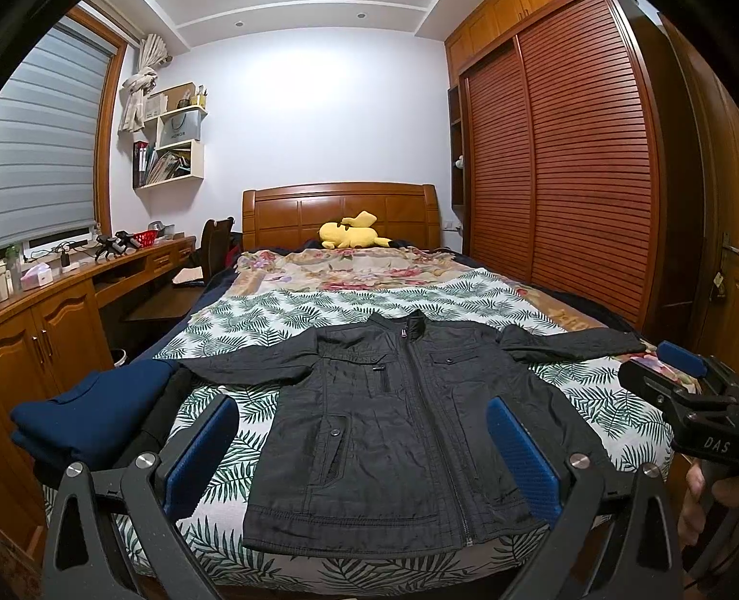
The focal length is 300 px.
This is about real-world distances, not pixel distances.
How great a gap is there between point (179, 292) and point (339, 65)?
5.603ft

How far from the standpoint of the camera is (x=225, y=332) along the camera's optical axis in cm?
67.8

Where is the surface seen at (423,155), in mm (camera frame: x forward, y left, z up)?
(1797, -361, 962)

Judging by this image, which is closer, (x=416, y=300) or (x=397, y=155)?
(x=416, y=300)

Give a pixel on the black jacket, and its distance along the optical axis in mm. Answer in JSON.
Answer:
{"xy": [398, 424], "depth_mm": 358}

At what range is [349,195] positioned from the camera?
67.77 inches

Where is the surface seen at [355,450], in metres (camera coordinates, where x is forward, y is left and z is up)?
(0.309, 0.015, -0.172)

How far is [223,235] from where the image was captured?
1.263m

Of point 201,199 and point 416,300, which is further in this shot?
point 201,199

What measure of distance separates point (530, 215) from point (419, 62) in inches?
57.29

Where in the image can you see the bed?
[624, 406]

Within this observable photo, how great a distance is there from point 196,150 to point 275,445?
1792 millimetres

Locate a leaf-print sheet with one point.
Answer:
[272,314]

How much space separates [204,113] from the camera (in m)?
1.386

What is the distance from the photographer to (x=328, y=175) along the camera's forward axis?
5.680ft

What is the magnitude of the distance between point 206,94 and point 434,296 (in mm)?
1882

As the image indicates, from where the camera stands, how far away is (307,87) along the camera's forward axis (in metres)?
1.531

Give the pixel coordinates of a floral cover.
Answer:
(350, 271)

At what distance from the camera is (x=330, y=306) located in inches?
33.43

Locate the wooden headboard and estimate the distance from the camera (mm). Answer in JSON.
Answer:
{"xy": [340, 213], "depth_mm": 1718}

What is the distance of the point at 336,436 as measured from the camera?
336mm

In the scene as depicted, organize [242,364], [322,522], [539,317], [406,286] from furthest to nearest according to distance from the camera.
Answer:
[406,286], [539,317], [242,364], [322,522]
